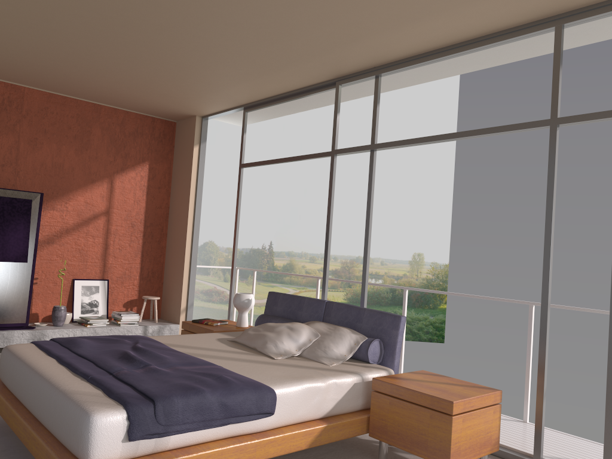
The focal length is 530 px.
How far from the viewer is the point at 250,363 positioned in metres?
3.72

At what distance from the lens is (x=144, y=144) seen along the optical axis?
7460mm

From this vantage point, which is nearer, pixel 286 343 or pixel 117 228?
pixel 286 343

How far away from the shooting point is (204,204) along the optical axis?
24.2 m

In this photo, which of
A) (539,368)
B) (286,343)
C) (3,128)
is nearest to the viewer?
(539,368)

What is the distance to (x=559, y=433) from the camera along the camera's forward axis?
166 inches

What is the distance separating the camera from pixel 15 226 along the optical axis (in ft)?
19.8

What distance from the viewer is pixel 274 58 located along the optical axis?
4968 mm

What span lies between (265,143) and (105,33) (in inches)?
783

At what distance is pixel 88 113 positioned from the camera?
6.95 meters

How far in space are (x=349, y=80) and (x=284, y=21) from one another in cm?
128

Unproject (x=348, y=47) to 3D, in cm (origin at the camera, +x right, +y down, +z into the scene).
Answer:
(36, -157, 458)

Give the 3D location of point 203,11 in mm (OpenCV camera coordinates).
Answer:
(-785, -1673, 4060)

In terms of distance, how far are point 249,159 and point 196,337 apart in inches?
797

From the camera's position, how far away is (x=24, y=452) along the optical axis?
10.9 ft

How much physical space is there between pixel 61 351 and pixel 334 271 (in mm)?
20878

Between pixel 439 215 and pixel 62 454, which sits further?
pixel 439 215

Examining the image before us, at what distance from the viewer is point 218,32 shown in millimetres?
4451

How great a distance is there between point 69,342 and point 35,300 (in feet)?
10.5

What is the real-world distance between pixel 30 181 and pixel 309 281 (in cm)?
1828

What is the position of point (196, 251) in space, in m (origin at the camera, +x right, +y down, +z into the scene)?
(-1.52, 0.31, 7.34)

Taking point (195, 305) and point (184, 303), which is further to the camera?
point (195, 305)

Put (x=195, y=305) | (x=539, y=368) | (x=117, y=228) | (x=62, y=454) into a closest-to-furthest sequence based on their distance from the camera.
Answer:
(x=62, y=454)
(x=539, y=368)
(x=117, y=228)
(x=195, y=305)
